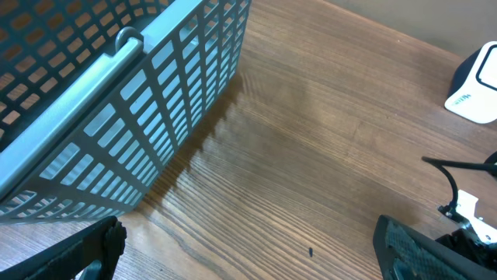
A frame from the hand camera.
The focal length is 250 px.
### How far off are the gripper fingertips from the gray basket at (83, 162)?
15.7 centimetres.

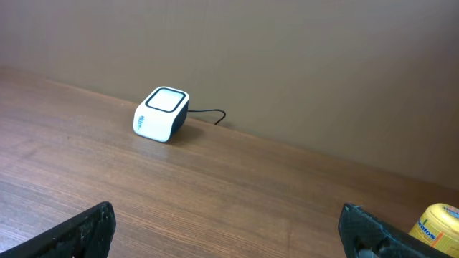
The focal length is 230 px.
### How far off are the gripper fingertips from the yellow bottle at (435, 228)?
36.3 centimetres.

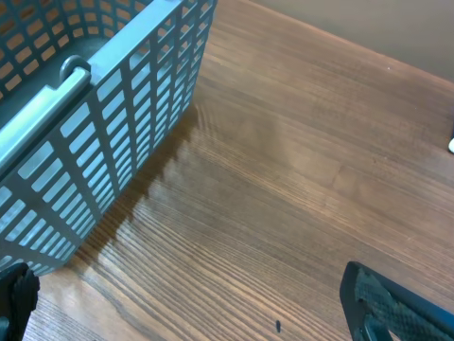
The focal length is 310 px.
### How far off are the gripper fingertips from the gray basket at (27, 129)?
10.7 centimetres.

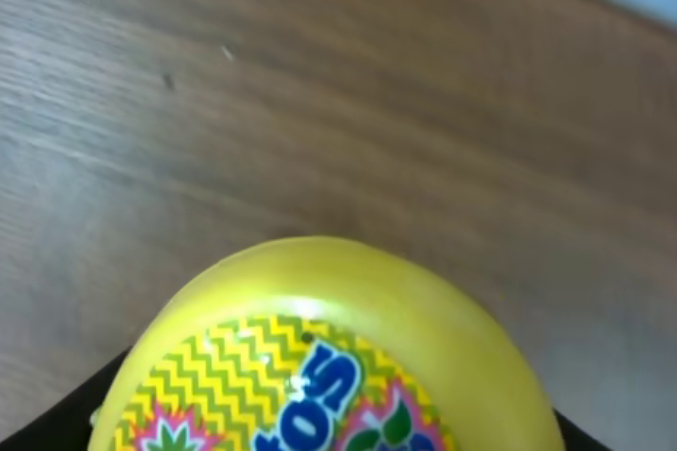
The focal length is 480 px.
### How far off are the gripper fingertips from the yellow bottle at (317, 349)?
4.0 centimetres.

